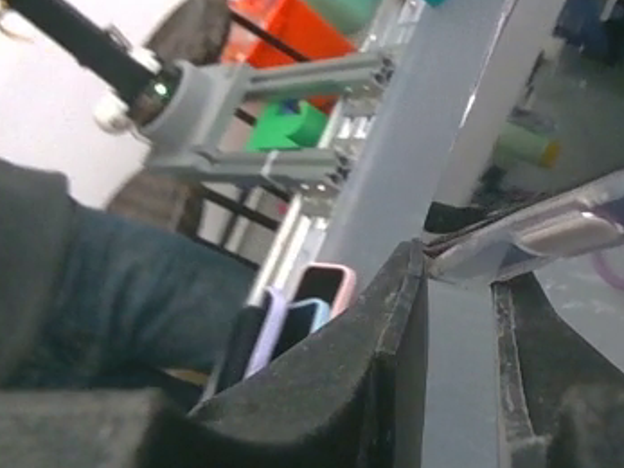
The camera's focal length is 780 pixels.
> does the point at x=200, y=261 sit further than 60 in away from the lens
No.
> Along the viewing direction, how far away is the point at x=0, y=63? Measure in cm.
Around 225.7 cm.
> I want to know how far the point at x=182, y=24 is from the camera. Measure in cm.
Around 185.4 cm.
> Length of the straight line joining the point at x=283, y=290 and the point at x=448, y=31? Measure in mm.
Around 306 mm.
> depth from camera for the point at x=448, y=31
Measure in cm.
Around 77.8 cm.
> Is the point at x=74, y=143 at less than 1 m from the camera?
No.
